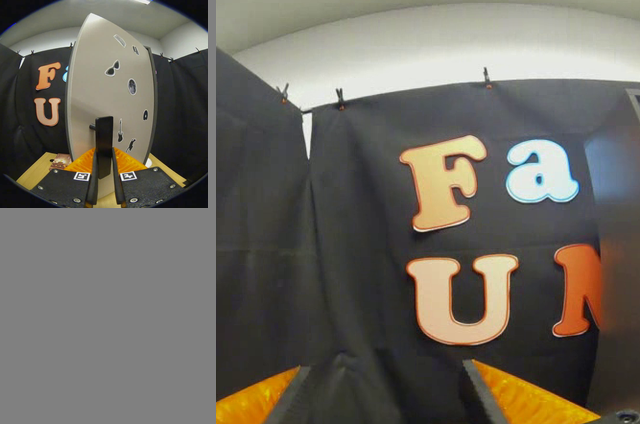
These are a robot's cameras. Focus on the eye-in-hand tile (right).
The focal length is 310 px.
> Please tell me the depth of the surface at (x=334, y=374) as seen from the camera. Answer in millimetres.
approximately 831 millimetres
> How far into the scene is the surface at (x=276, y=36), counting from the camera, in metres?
approximately 1.940 metres
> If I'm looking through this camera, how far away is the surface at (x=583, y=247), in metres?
approximately 0.843 metres
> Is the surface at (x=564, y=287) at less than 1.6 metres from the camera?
yes
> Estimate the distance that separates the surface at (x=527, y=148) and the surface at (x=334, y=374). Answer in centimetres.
approximately 105.7 centimetres
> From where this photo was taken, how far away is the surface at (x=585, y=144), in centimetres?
approximately 74.7 centimetres
